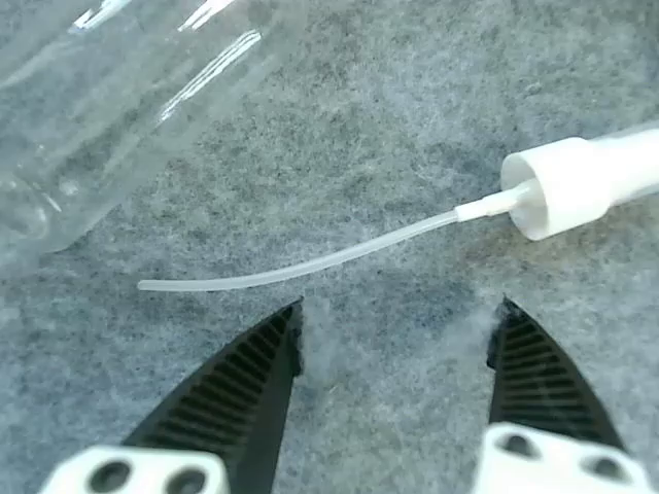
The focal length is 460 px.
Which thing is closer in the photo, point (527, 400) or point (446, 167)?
point (527, 400)

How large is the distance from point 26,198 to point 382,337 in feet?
0.37

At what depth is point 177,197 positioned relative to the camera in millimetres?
135

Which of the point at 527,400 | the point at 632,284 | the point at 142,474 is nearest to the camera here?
the point at 142,474

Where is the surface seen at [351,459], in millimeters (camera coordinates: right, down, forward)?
(6, 59, 130)

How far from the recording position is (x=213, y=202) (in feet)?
0.44

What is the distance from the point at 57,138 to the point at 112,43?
33 millimetres

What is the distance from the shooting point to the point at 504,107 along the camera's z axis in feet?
0.42

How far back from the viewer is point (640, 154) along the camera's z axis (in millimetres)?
114

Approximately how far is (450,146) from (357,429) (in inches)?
3.27

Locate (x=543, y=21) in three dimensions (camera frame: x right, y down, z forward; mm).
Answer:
(59, -63, 130)

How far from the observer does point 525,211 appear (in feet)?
0.38

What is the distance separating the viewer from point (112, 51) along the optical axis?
0.14m

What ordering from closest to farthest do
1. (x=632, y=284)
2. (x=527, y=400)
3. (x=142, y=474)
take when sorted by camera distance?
(x=142, y=474), (x=527, y=400), (x=632, y=284)

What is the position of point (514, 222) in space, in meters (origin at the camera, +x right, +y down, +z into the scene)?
(0.049, -0.006, 0.124)

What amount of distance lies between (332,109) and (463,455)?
0.10m

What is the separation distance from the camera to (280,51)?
0.441 feet

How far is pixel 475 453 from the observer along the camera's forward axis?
12.7 cm

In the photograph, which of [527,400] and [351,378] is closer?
[527,400]

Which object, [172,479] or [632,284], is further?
[632,284]

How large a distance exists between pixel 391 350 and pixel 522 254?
0.146 ft

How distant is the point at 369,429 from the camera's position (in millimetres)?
129
